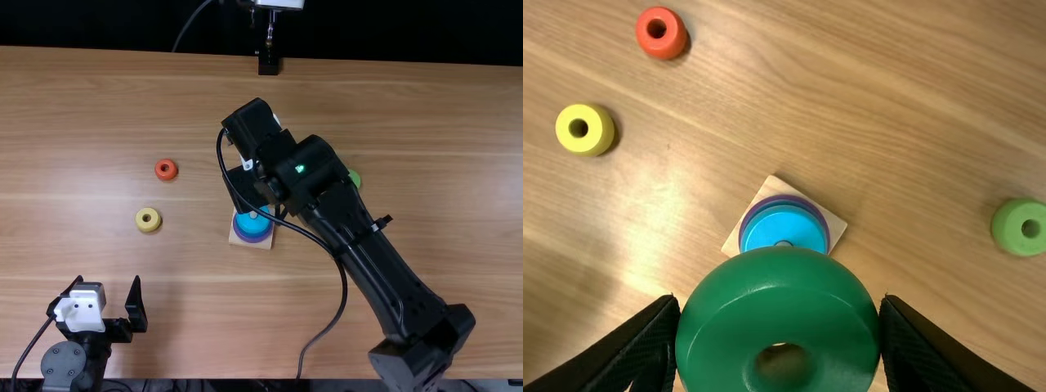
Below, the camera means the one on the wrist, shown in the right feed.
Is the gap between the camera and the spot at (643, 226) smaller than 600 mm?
yes
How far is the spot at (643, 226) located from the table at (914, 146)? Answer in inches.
10.6
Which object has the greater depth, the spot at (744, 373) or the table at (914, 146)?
table at (914, 146)
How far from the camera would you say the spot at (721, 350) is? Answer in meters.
0.079
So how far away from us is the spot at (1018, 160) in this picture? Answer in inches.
11.7
